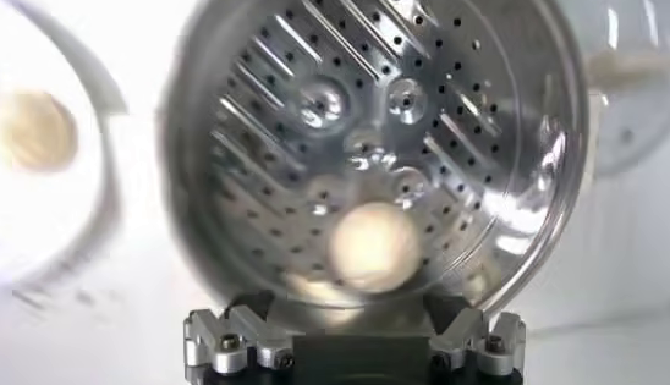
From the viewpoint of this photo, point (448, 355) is 14.5 cm away.
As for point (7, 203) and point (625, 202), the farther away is point (625, 202).
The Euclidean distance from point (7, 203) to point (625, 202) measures 80.5 cm.
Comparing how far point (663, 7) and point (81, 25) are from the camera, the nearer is point (81, 25).
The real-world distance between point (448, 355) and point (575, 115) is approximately 24.8 cm.
